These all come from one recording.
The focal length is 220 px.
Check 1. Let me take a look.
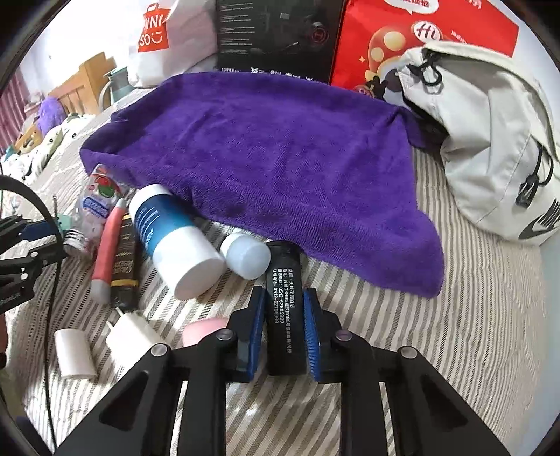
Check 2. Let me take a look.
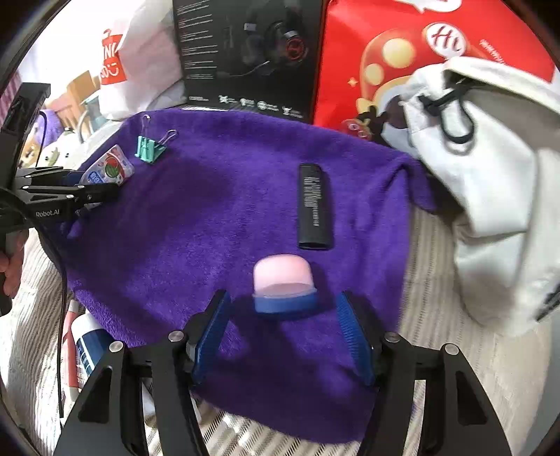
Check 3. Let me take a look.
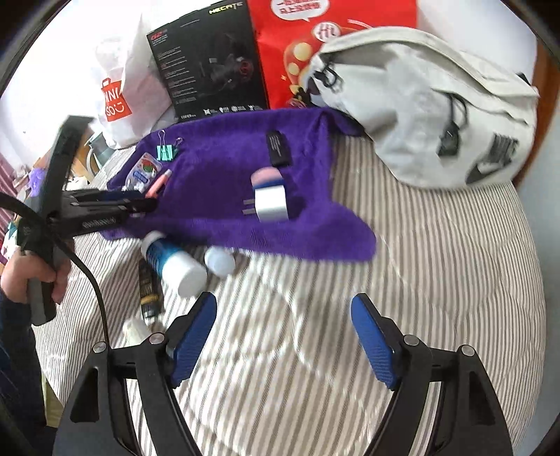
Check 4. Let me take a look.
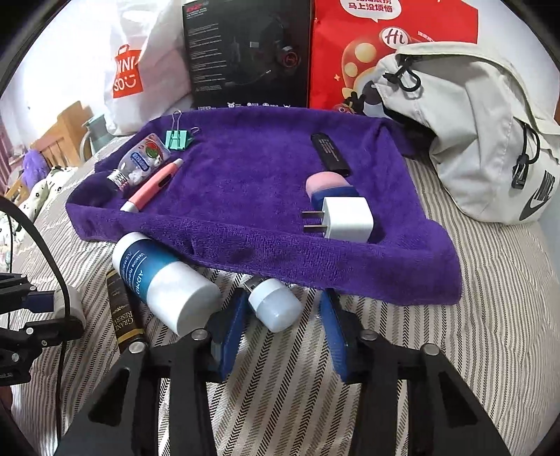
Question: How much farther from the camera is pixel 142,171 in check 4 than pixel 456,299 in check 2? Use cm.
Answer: 5.9 cm.

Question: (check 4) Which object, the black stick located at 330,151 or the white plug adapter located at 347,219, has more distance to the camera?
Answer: The black stick.

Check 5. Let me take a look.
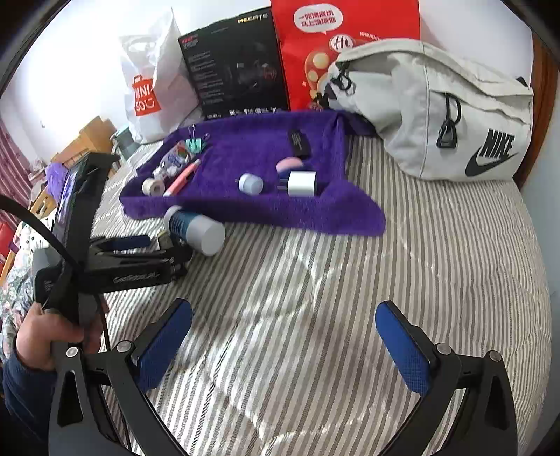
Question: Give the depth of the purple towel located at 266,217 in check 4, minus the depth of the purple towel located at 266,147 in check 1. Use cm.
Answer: -2.7 cm.

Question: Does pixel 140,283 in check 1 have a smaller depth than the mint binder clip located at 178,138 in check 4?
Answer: Yes.

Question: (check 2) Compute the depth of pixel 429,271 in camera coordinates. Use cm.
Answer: ~14.5 cm.

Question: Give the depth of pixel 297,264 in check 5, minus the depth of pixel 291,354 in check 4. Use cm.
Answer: 9.7 cm.

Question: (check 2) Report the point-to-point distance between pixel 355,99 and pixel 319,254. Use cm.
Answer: ~14.8 cm.

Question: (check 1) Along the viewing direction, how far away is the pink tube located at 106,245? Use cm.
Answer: ~11.9 cm.

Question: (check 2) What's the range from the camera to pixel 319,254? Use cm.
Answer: ~14.3 cm.

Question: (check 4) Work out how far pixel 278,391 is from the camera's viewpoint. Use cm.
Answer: ~9.1 cm.

